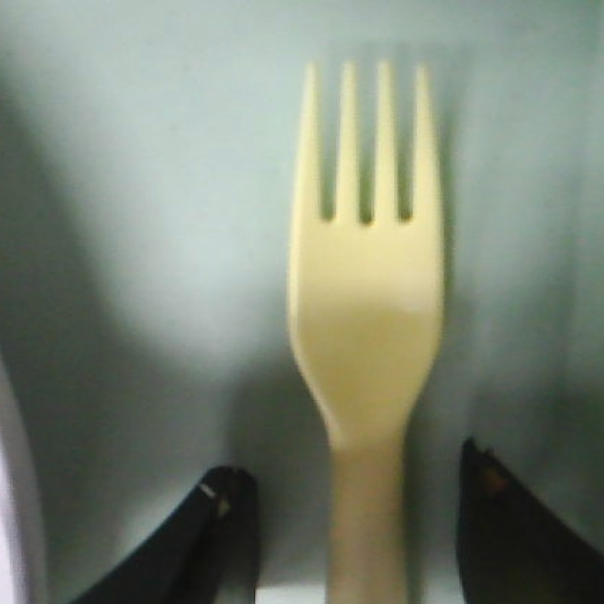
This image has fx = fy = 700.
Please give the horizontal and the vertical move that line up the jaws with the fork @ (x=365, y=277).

right: 0.001 metres and up: 0.038 metres

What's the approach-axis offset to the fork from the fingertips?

0.010 metres

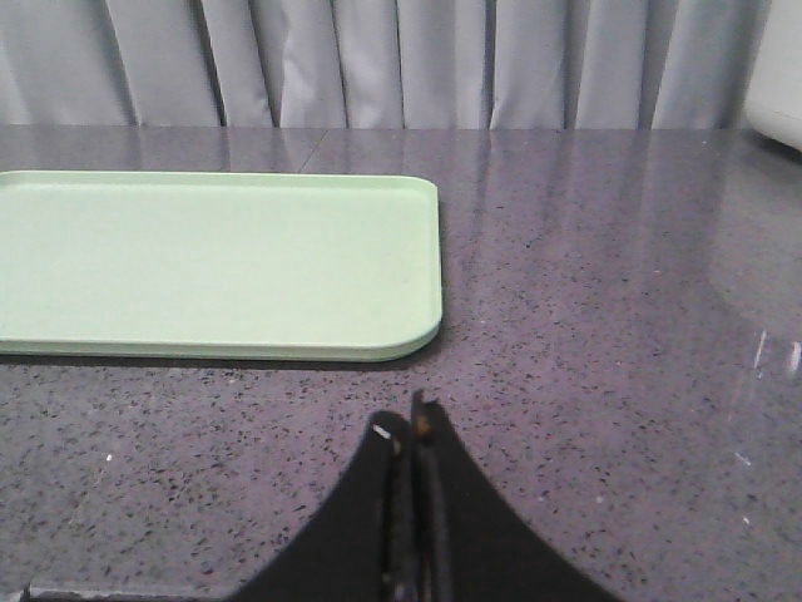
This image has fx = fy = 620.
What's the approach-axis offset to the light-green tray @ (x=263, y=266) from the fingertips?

0.258 metres

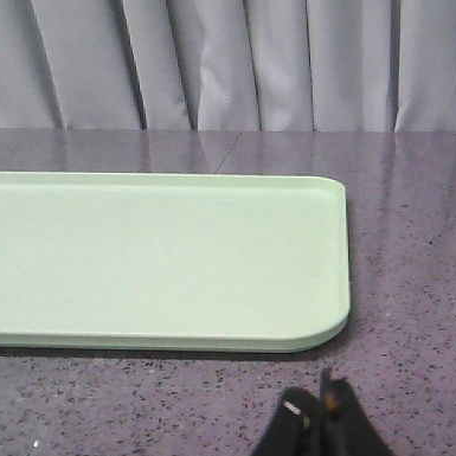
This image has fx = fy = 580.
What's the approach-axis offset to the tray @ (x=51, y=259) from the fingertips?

0.258 metres

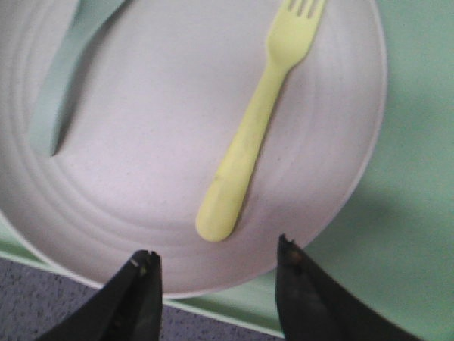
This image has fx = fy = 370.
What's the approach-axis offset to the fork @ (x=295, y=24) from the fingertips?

0.139 metres

